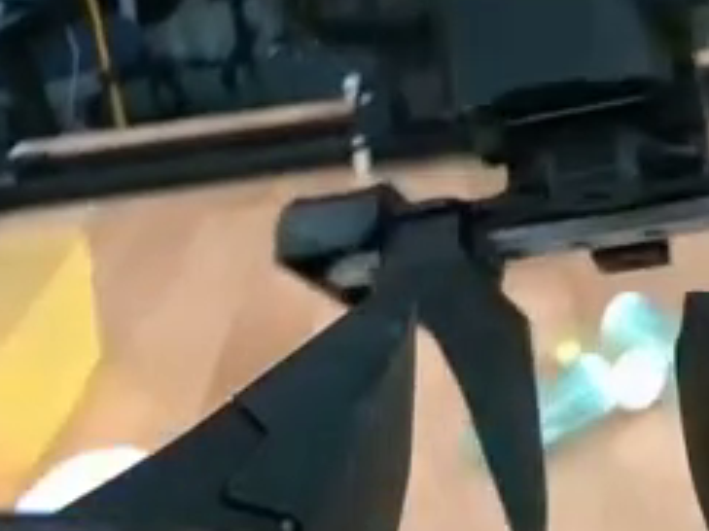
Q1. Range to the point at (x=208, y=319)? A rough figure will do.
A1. The camera is 60 cm from the point at (x=208, y=319).

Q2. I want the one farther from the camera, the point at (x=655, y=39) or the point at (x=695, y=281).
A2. Farther: the point at (x=695, y=281)

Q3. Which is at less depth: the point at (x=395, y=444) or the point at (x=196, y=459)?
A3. The point at (x=196, y=459).

